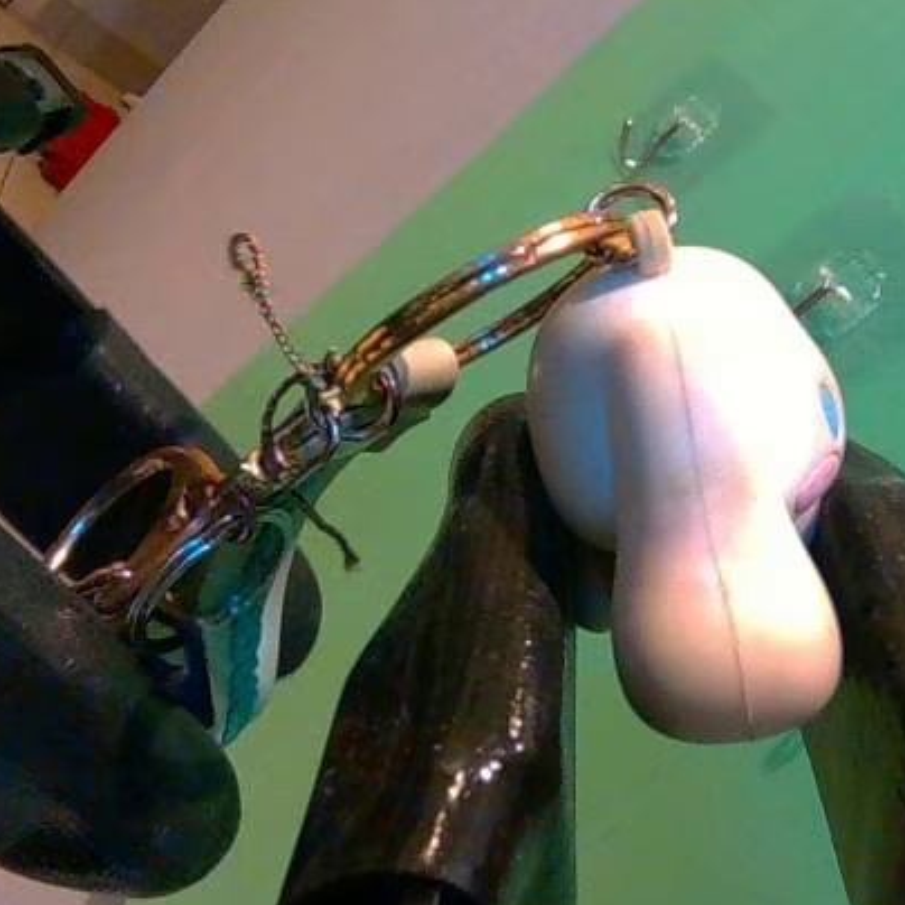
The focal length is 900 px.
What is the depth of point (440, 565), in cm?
7.2
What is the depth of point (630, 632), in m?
0.067
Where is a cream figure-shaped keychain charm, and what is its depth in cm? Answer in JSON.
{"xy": [682, 395], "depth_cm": 6.9}
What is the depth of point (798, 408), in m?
0.072
